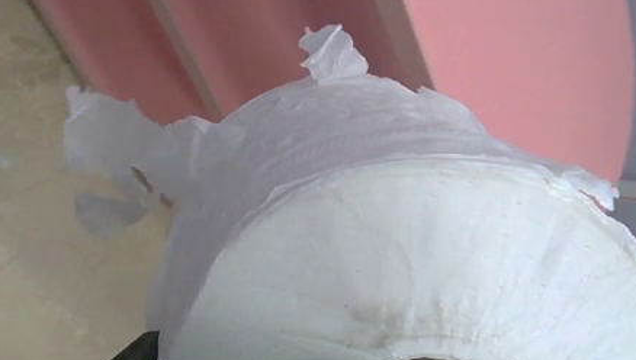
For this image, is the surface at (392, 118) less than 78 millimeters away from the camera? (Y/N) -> N.
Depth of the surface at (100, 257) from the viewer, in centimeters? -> About 54.6 centimeters from the camera.
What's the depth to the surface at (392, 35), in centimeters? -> It's about 27.5 centimeters away.
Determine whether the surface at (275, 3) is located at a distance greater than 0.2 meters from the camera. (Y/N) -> Y.
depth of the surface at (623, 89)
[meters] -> Maybe 0.389 meters.
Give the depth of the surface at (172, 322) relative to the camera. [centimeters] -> About 11.6 centimeters.
